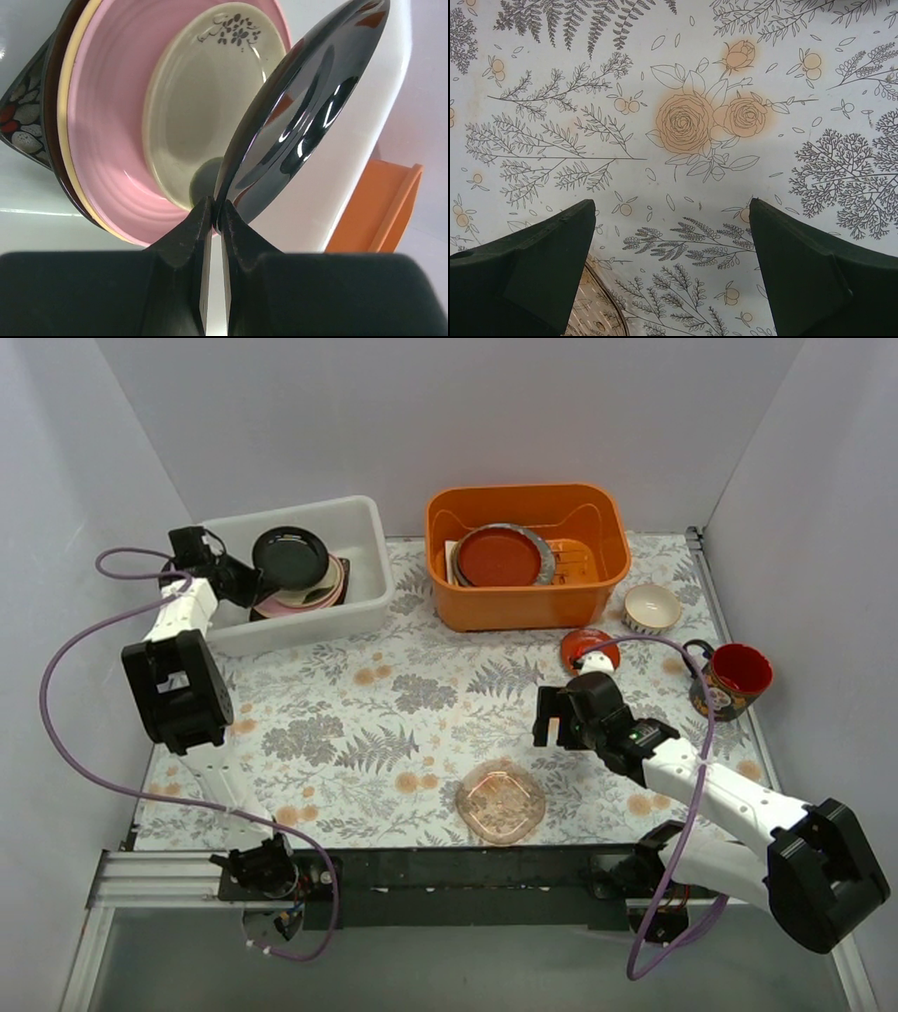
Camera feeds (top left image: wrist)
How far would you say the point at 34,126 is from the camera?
151mm

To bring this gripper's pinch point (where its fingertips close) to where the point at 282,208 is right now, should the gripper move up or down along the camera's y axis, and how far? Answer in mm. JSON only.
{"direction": "down", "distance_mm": 27}

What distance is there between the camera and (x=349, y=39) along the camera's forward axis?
13.1 cm

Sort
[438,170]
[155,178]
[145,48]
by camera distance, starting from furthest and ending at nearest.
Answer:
[438,170]
[155,178]
[145,48]

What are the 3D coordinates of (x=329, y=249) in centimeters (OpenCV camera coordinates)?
(15.7, 11.1, 38.8)

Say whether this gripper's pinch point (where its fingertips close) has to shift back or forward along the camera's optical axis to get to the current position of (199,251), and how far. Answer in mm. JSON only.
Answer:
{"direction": "back", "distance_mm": 59}

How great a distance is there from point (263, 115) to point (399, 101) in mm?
366

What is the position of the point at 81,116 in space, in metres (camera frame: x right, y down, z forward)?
(-0.067, -0.026, 0.133)

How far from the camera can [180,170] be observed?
0.653ft

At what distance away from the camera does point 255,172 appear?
0.535 ft

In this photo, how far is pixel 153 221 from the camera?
0.192m

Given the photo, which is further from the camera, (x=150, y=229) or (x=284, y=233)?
(x=284, y=233)

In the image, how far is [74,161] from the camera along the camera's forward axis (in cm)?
13.1

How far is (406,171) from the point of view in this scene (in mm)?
384

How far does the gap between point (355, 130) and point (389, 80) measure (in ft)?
0.196

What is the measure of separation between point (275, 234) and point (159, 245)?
0.260 metres

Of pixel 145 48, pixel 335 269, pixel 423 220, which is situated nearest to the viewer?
pixel 335 269

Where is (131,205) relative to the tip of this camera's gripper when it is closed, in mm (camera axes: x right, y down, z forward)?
(-55, 5, 29)

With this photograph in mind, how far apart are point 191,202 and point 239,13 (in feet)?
0.442

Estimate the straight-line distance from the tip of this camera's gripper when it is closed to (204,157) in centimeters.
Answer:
7.2

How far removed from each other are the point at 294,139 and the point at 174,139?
80 millimetres

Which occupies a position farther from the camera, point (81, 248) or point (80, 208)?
point (81, 248)

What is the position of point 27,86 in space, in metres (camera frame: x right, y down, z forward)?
(-0.097, -0.042, 0.137)

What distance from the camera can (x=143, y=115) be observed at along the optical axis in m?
0.162

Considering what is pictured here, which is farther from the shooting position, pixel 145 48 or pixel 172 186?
pixel 172 186

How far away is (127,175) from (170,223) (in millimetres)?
54

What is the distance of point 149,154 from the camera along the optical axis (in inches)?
6.71
